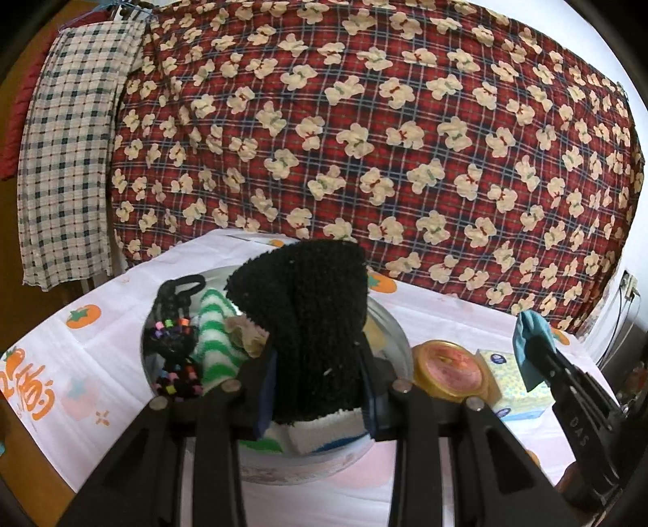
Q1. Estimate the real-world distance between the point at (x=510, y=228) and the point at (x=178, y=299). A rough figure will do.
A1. ~614 mm.

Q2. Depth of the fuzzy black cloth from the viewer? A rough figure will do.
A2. ~115 mm.

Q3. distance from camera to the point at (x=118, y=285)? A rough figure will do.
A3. ~314 mm.

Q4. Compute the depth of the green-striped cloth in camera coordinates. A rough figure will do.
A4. ~198 mm.

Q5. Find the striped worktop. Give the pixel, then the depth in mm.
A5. Not in frame.

